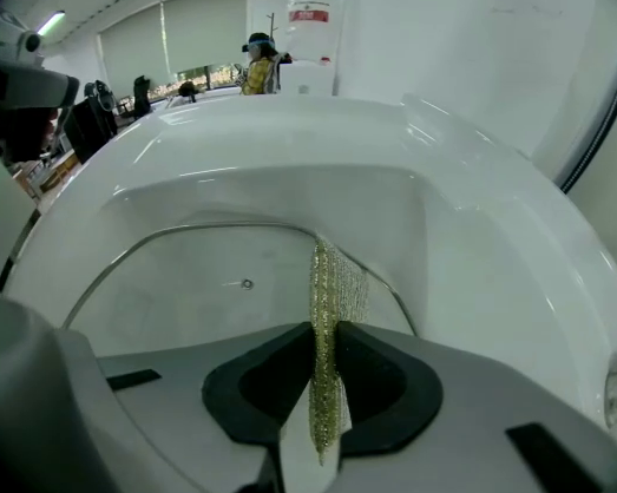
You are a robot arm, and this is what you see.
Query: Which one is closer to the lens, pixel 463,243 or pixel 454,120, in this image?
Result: pixel 463,243
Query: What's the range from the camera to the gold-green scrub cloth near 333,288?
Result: 110 mm
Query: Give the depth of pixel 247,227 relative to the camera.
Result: 160 mm
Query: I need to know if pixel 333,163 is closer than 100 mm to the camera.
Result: no
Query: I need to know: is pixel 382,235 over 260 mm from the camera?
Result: no
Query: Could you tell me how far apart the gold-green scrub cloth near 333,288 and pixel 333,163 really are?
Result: 115 mm
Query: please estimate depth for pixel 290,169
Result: 150 mm
